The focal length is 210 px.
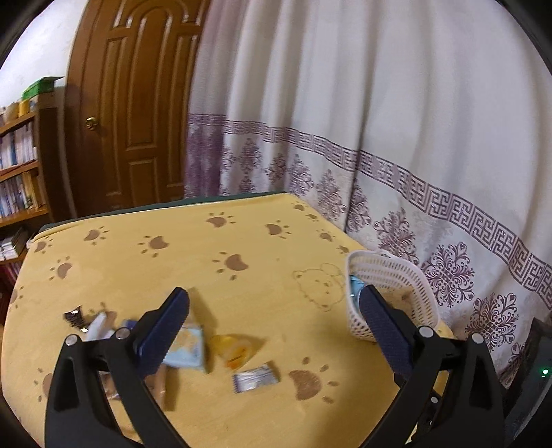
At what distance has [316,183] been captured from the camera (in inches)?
23.30

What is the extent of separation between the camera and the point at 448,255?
29.0cm

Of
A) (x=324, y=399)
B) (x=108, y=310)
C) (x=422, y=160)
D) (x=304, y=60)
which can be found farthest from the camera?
(x=304, y=60)

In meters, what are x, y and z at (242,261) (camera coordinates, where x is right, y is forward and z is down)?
(-0.059, 0.383, 0.061)

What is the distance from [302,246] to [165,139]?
1046 millimetres

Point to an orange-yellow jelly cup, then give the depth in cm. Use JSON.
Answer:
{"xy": [235, 350], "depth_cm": 20.8}

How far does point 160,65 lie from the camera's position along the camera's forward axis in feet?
2.515

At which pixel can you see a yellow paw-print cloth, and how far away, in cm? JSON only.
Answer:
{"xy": [214, 255], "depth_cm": 38.2}

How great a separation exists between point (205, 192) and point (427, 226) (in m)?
0.885

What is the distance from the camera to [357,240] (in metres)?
0.492

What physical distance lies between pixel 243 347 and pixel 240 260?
0.613ft

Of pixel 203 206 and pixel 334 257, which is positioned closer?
pixel 334 257

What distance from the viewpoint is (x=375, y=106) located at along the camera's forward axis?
36.8 centimetres

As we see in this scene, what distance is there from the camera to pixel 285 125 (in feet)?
2.022

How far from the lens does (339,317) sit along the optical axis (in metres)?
0.305

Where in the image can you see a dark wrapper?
(74, 315)

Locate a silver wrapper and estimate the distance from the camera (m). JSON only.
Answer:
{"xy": [255, 377], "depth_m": 0.199}

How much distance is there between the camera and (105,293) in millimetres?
250

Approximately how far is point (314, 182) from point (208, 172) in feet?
1.676

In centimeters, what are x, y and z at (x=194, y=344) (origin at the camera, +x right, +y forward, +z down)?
(-9.8, 21.8, 14.3)

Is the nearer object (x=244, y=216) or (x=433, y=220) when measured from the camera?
(x=433, y=220)

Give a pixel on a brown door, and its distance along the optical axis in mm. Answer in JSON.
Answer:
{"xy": [135, 103], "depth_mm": 818}

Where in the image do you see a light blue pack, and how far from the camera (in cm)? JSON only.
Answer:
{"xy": [188, 352], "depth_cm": 20.7}
